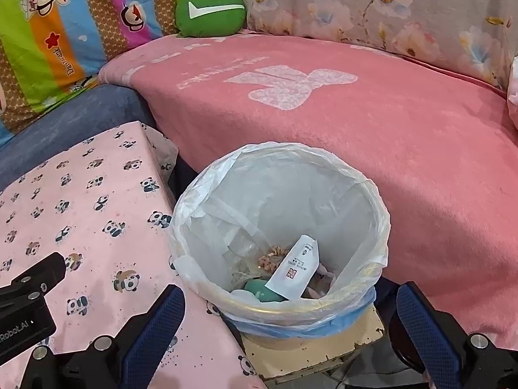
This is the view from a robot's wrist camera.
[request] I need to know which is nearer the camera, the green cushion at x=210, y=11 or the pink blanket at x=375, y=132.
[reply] The pink blanket is in front.
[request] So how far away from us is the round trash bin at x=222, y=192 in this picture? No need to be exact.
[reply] About 14 inches from the camera.
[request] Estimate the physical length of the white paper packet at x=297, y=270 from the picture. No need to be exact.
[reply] 4 inches, roughly.
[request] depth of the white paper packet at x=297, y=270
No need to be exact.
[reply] The camera is 17 inches from the white paper packet at x=297, y=270.
